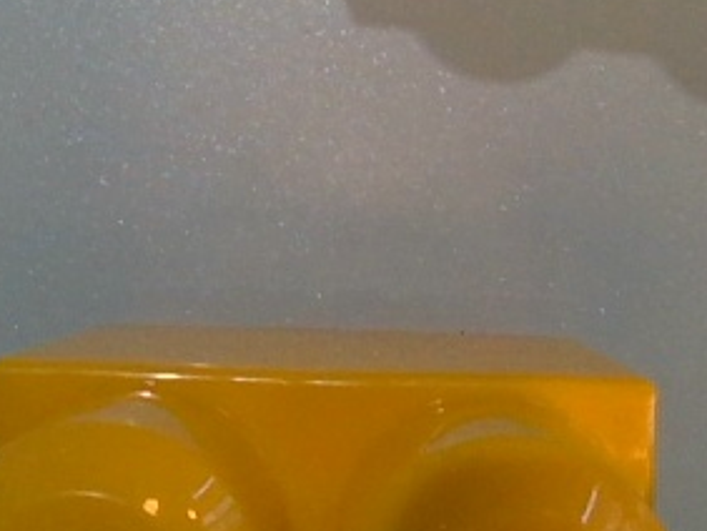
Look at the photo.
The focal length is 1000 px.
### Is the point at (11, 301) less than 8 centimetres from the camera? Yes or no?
no

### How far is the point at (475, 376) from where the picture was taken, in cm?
around 8.6 centimetres

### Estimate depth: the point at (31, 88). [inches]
around 5.3 inches

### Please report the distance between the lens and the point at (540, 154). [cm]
around 13.4 centimetres

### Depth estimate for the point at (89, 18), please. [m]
around 0.135 metres

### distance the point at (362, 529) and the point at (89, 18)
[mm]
around 89 millimetres

